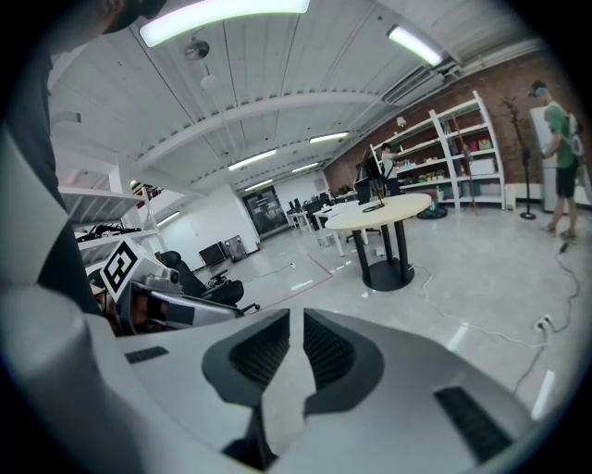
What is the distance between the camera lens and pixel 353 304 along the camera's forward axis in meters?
1.180

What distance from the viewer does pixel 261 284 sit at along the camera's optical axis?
2345 millimetres

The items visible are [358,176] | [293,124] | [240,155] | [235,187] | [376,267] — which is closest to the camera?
[358,176]

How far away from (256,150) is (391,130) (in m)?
3.785

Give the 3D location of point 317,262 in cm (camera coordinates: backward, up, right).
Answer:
(-232.8, -35.3, 32.3)

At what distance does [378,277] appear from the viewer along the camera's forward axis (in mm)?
1339

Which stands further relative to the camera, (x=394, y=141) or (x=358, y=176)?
(x=394, y=141)

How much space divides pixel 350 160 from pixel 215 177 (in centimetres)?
494.9

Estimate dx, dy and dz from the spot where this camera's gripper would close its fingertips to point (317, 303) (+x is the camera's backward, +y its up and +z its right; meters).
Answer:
(-1.290, -0.600, 0.209)

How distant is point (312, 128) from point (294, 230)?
3770 millimetres

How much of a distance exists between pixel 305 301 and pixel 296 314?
19.8cm

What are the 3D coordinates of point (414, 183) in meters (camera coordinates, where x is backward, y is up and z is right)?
(-2.687, 1.431, 2.863)

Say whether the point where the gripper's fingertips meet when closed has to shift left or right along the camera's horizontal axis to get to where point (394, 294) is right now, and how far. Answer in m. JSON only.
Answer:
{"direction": "right", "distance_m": 0.859}

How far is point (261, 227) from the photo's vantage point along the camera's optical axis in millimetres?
5565

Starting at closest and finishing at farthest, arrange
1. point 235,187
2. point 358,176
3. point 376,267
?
point 358,176 → point 376,267 → point 235,187

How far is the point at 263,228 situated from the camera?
5.583 meters

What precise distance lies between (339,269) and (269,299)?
103.9 centimetres

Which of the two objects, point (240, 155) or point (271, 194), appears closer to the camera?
point (240, 155)

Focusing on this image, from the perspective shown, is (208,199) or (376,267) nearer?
(376,267)

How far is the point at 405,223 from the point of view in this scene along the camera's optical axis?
2.361 metres

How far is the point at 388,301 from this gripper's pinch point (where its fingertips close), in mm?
1287

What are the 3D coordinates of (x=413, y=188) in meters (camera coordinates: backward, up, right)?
(-3.021, 1.457, 3.117)

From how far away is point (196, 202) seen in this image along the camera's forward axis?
14.129 ft

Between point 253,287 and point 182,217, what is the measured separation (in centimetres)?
437.8

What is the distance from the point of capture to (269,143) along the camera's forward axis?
3.165 metres

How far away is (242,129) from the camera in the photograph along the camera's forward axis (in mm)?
2137

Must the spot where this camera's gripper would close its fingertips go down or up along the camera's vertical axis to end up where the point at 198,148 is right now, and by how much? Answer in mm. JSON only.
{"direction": "up", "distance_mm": 1859}
